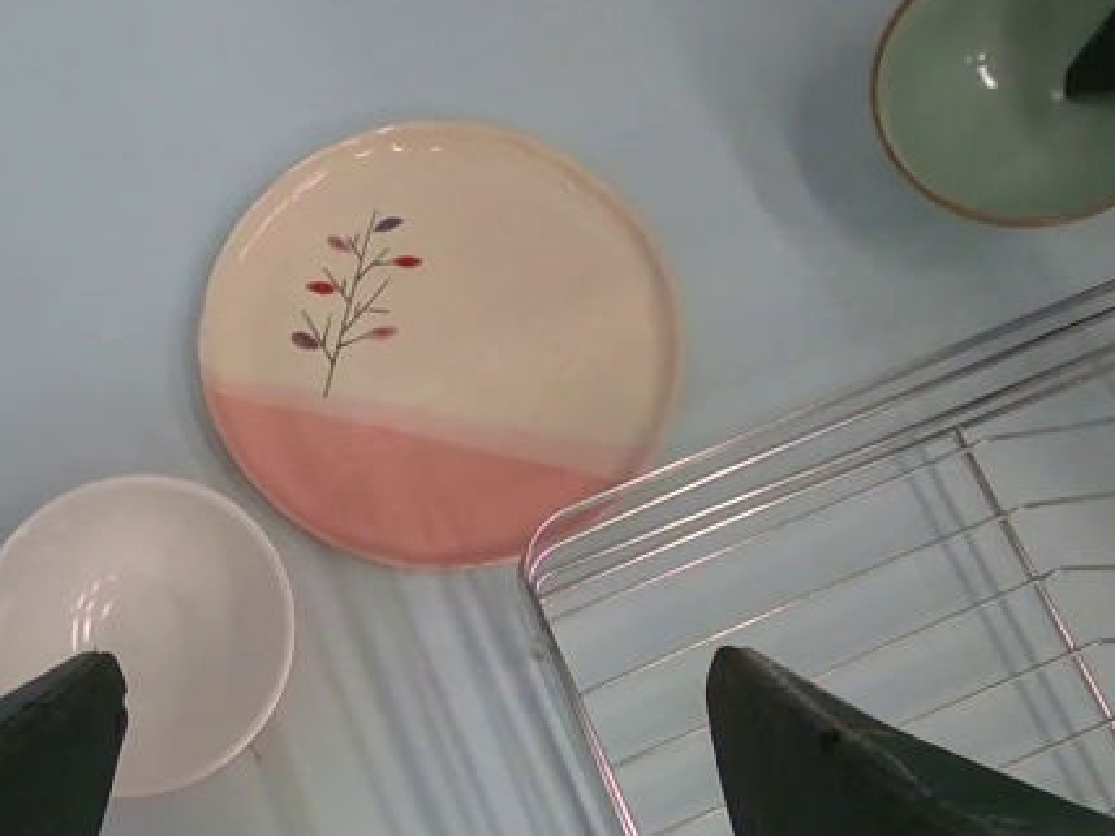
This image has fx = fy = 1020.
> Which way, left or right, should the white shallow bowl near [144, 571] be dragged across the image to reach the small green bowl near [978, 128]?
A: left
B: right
B: right
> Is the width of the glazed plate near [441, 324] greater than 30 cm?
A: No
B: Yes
A: No
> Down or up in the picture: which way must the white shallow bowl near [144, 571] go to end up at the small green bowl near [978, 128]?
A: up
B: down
A: up
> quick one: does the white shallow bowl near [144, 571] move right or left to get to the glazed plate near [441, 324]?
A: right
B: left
A: right
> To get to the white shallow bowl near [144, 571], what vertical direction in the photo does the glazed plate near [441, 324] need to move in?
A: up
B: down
B: down
